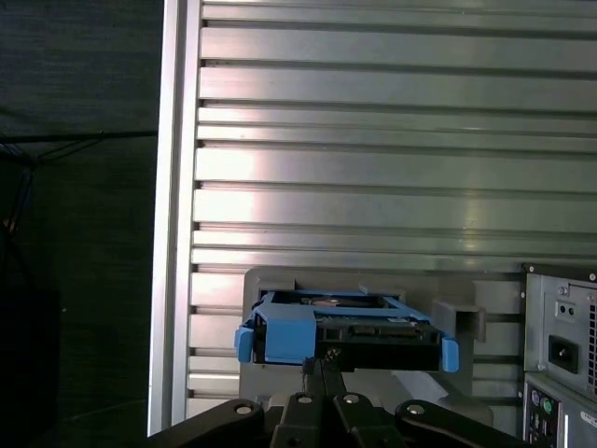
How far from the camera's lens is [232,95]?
1.165 ft

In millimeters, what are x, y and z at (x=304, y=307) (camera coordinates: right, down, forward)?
(4, 50, 231)

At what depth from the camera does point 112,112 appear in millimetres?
1185

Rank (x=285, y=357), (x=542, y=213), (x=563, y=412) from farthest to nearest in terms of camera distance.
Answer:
(x=542, y=213)
(x=563, y=412)
(x=285, y=357)

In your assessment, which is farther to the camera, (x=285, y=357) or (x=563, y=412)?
(x=563, y=412)

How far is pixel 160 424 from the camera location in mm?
344

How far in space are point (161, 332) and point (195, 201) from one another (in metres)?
0.128

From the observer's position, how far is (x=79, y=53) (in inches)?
47.01

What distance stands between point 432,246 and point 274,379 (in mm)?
193

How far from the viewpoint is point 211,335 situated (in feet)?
1.145

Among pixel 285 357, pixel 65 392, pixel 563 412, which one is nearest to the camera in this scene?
pixel 285 357

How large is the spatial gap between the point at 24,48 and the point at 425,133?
1.416 metres

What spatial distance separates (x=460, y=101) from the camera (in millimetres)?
356

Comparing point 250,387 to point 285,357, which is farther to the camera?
point 250,387

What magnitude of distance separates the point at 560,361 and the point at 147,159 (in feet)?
3.806

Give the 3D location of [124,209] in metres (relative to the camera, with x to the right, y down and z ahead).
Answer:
(-0.554, -0.059, 1.167)

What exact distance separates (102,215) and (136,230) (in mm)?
123

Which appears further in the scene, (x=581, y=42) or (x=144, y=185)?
(x=144, y=185)

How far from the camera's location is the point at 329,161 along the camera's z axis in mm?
354

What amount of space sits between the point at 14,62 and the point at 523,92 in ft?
4.871

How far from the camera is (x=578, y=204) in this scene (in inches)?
13.97

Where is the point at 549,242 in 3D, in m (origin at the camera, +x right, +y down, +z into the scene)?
(0.243, 0.014, 0.354)

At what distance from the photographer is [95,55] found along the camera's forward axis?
1192 mm
